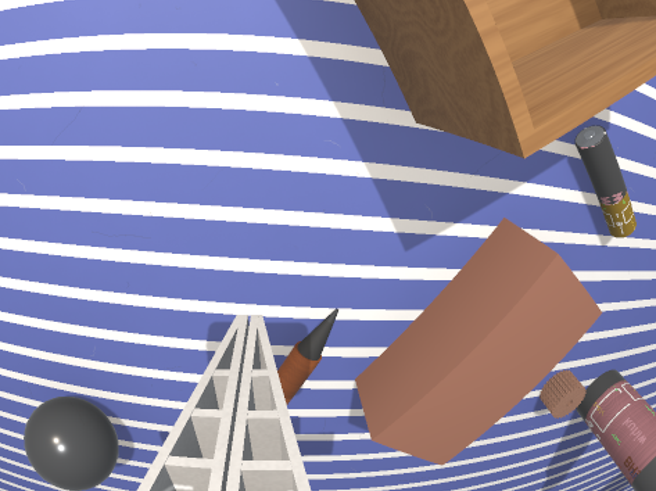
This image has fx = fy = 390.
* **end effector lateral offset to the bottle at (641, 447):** 0.250 m right
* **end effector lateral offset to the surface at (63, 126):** 0.087 m left
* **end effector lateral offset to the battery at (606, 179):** 0.167 m right
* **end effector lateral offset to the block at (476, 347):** 0.086 m right
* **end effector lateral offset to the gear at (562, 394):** 0.192 m right
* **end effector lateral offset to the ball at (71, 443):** 0.099 m left
